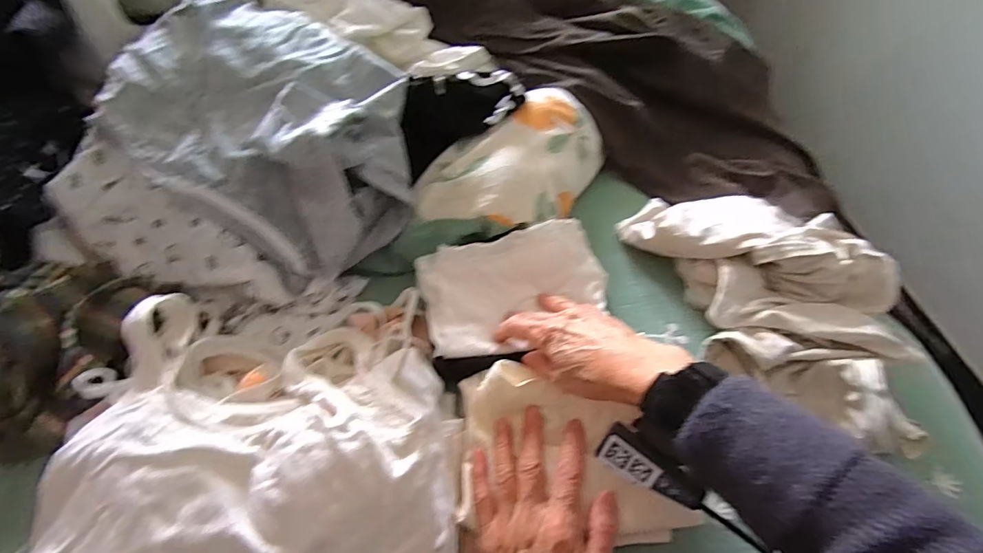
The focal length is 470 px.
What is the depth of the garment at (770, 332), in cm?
43.0
